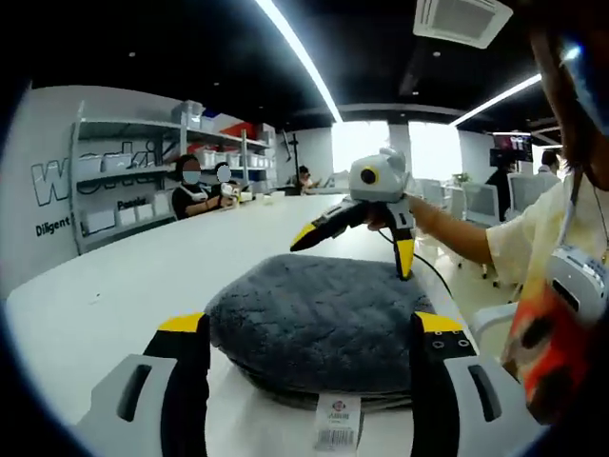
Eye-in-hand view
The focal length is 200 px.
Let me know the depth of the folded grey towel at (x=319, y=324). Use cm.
12.9 centimeters.

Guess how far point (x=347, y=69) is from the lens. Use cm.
283.4 centimeters.

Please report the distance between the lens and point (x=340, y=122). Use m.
5.321 meters.

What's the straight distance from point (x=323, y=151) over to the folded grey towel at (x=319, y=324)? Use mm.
6316 millimeters.

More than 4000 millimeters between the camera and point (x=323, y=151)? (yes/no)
Yes.

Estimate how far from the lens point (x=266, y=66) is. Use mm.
2454 millimeters.

